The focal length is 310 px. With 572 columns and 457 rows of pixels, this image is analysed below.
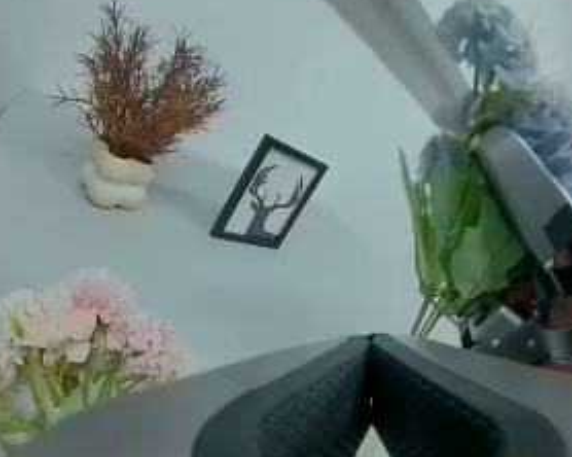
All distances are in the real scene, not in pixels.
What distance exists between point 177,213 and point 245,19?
51.7cm

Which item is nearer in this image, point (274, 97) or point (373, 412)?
point (373, 412)

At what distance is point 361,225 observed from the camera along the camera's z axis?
4.633 ft

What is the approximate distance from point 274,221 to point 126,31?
0.539 meters

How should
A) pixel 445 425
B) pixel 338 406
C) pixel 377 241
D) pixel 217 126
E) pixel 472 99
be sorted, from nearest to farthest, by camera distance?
pixel 445 425 < pixel 338 406 < pixel 472 99 < pixel 217 126 < pixel 377 241

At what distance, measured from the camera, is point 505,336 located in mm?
152

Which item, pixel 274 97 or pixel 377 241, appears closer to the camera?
pixel 274 97

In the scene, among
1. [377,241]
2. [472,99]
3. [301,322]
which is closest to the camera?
[472,99]

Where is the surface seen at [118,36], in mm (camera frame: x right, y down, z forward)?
(-231, -239, 355)

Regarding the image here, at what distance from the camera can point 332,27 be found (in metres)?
0.802

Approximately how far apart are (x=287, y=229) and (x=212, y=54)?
0.481m

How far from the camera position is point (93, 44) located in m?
0.593

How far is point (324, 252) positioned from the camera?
2.523 ft

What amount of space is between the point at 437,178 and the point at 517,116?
0.057 meters

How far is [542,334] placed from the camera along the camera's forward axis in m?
0.134

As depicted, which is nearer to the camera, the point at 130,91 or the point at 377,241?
the point at 130,91

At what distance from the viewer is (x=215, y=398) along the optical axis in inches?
3.06

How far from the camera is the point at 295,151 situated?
53.5 cm

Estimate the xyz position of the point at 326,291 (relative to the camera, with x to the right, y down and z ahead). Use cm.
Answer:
(7.4, 12.2, 59.8)

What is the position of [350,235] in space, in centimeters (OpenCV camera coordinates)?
(21.3, 2.6, 102.2)

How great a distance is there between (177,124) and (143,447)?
0.434 m

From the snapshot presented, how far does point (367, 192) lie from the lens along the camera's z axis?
4.263ft

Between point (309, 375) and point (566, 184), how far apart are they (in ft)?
0.551
